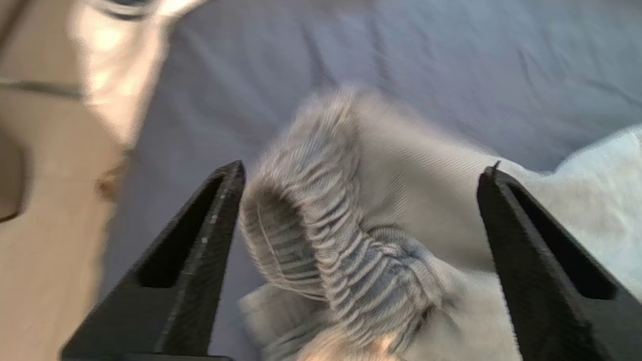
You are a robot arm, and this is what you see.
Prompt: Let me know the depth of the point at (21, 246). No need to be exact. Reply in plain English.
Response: 0.97 m from the camera.

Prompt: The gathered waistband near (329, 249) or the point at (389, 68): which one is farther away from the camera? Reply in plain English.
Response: The point at (389, 68), it's more distant.

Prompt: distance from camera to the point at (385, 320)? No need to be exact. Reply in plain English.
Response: Maybe 0.19 m.

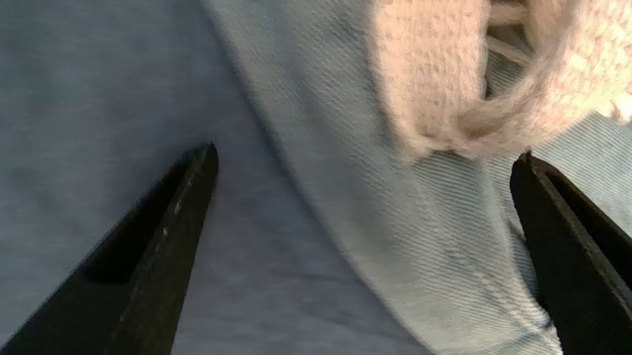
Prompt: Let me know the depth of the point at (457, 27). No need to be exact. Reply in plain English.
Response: 0.11 m from the camera.

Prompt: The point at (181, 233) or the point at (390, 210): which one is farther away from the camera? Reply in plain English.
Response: The point at (390, 210), it's more distant.

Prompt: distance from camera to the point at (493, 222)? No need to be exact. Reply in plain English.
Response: Maybe 0.13 m.

